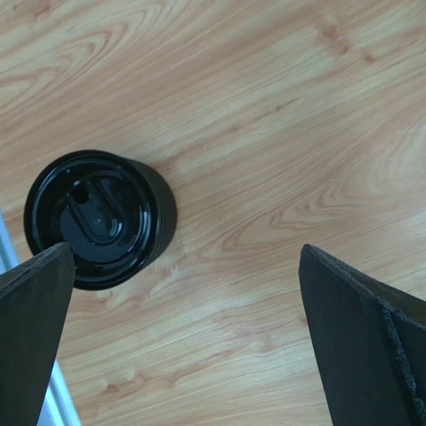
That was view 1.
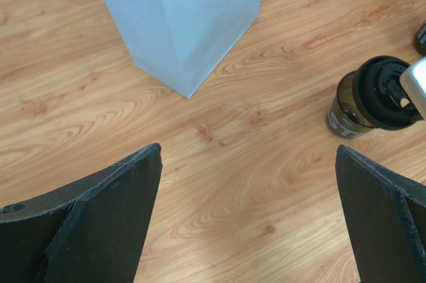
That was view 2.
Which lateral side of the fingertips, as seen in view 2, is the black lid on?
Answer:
right
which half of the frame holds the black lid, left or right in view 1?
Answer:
left
